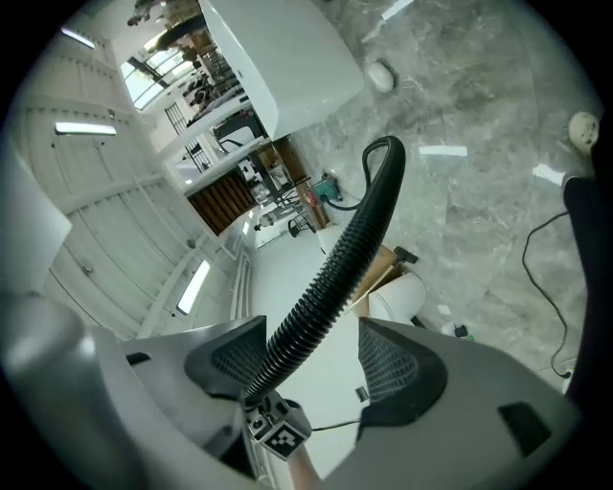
Query: Which is closer to where the photo was taken from, point column 194, row 135 or point column 256, row 269? Tell me briefly.
Result: Point column 194, row 135, I think.
Query: Could you check which is nearer to the camera, point column 439, row 188 or point column 354, row 171? Tell me briefly.
Result: Closer: point column 439, row 188
Query: Is the gap between the camera and point column 297, row 221 smaller than 6.9 feet? (yes/no)
Result: No.
Query: Give the depth of point column 325, row 120 relative to the camera. Tell me briefly.
Result: Looks like 3.8 feet.
Query: Point column 195, row 165 — depth? Answer in a sentence.
Result: Point column 195, row 165 sits about 19.3 feet away.
